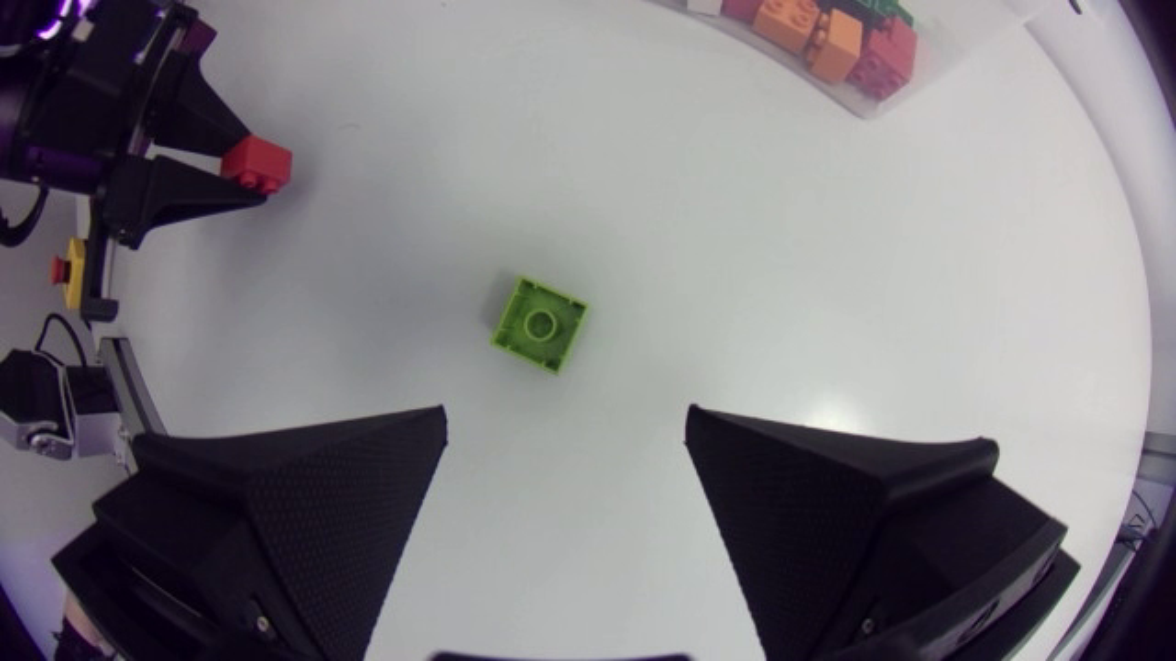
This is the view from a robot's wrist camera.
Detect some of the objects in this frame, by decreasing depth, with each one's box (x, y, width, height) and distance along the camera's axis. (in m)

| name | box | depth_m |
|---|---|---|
| green toy brick | [491, 277, 97, 96] | 0.176 |
| orange toy brick | [753, 0, 67, 55] | 0.151 |
| orange toy brick | [805, 9, 59, 74] | 0.143 |

